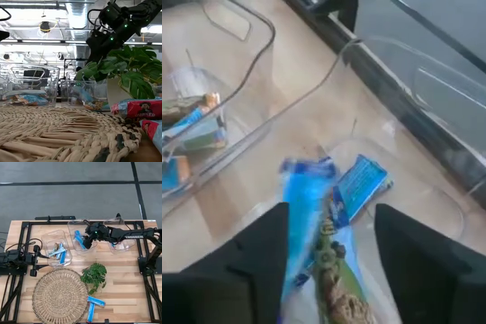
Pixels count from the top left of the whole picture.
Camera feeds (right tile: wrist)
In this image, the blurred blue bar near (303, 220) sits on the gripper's left.
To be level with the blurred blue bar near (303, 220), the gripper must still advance 9.8cm.
